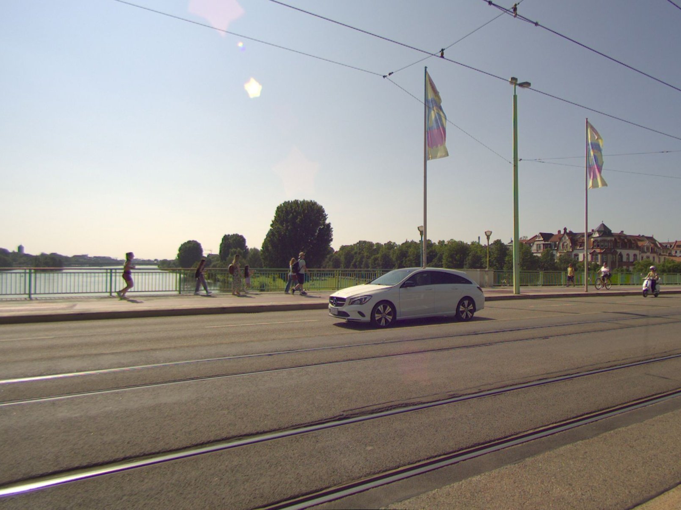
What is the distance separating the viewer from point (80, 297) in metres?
15.3

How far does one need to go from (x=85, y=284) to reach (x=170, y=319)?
6.89 meters

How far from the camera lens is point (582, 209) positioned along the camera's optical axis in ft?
78.4

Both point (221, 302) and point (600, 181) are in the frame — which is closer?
point (221, 302)

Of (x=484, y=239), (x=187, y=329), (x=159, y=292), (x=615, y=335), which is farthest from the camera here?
(x=484, y=239)

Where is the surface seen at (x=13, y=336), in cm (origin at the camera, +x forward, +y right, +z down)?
(895, -658, 159)

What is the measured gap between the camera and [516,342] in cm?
717

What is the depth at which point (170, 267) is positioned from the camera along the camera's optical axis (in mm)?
18052

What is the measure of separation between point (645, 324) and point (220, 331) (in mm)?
9808

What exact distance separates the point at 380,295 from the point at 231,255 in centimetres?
960

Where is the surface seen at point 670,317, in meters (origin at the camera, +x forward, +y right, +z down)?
(10.70, 8.89, 1.63)

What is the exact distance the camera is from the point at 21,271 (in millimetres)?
15910

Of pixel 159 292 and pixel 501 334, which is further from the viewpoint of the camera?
pixel 159 292

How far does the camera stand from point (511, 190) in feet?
69.7

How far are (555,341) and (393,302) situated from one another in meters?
3.93

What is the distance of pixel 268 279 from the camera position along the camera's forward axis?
2018 centimetres

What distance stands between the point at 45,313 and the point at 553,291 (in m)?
21.7

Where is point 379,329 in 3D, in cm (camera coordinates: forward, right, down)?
(864, 82, 149)

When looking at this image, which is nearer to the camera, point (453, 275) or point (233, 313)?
point (453, 275)

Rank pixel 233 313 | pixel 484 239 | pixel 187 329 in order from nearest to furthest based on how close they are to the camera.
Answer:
pixel 187 329 < pixel 233 313 < pixel 484 239

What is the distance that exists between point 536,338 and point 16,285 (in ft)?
56.8

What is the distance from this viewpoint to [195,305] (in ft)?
44.7

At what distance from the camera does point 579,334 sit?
311 inches
